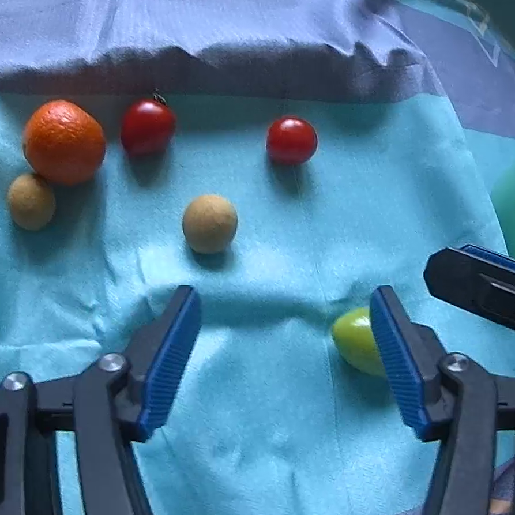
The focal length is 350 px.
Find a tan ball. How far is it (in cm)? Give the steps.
Position in the image: (211, 221)
Endpoints: (210, 194), (210, 253)
Size in the image = 253 - 194 = 59 px
Actual size ≈ 2.7 cm
Depth = focal length * actual size / size in the image = 350 * 2.7 / 59 = 16.0 cm
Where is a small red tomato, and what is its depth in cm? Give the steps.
Position in the image: (291, 138)
Endpoints: (267, 140), (316, 140)
Size in the image = 316 - 267 = 49 px
Actual size ≈ 2.7 cm
Depth = focal length * actual size / size in the image = 350 * 2.7 / 49 = 19.3 cm
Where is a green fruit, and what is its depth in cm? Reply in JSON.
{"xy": [352, 335], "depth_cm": 15.3}
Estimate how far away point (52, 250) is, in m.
0.139
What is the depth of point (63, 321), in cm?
12.8
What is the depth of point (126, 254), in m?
0.152
